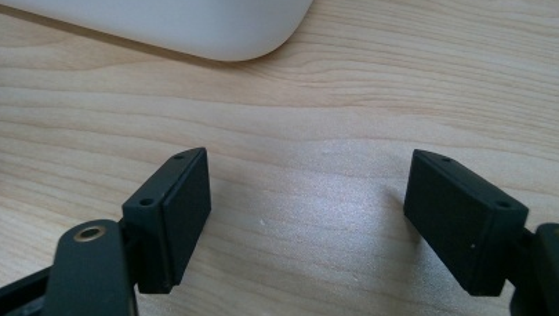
**Question:** What's the camera's distance to the spot at 376,131?
**Answer:** 5 inches

**Question:** distance camera the spot at 91,26
A) 5 inches
B) 13 inches
C) 8 inches
D) 21 inches
**Answer:** A

**Question:** Measure how far the spot at 43,47 and the spot at 376,131 are from each other.
A) 6 inches
B) 4 inches
**Answer:** A

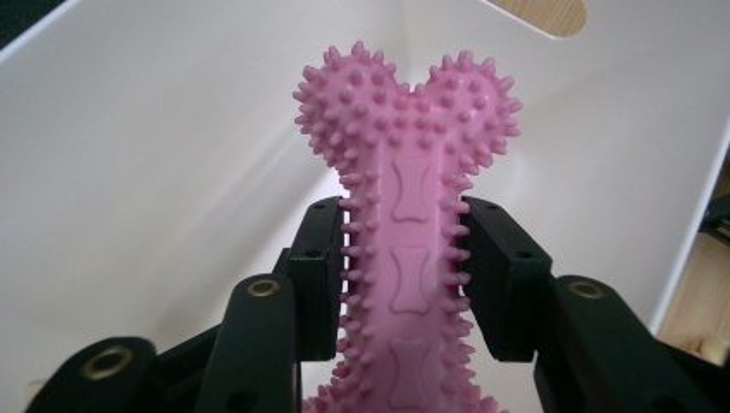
**Question:** What's the camera's distance to the spot at 431,95?
A) 8 inches
B) 5 inches
C) 2 inches
D) 4 inches
**Answer:** D

**Question:** distance camera the spot at 216,100
A) 7 inches
B) 4 inches
C) 2 inches
D) 13 inches
**Answer:** A

**Question:** Measure how far the spot at 33,95 and the spot at 50,300 are from each other.
A) 4 inches
B) 2 inches
**Answer:** A

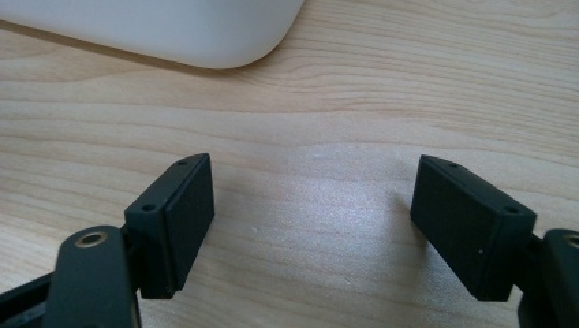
**Question:** What's the camera's distance to the spot at 219,45?
**Answer:** 4 inches

**Question:** distance camera the spot at 58,246
A) 4 inches
B) 2 inches
C) 1 inch
**Answer:** A

**Question:** Measure how far the spot at 493,258 and the spot at 208,208 are from each other.
A) 3 inches
B) 5 inches
**Answer:** A

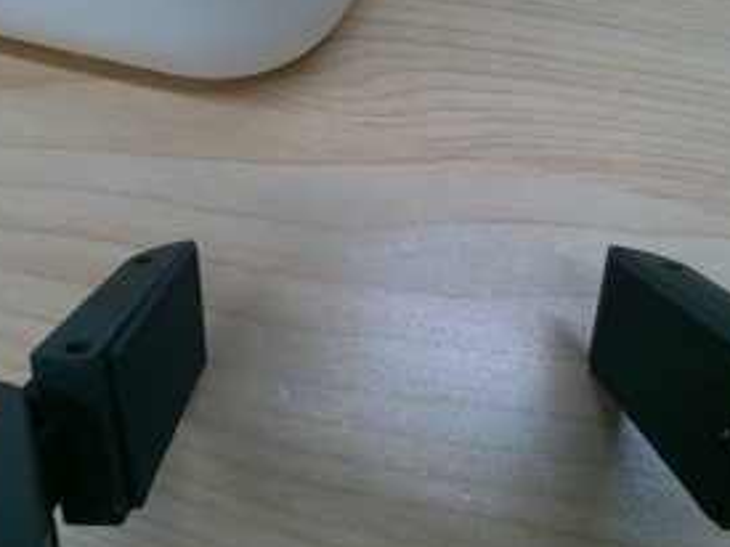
**Question:** What's the camera's distance to the spot at 319,529?
A) 4 inches
B) 6 inches
**Answer:** A

**Question:** distance camera the spot at 633,46
A) 19 inches
B) 6 inches
C) 10 inches
**Answer:** B

**Question:** Measure how far the spot at 402,131 and the spot at 203,17 are from each other.
A) 4 inches
B) 7 inches
C) 2 inches
D) 14 inches
**Answer:** C

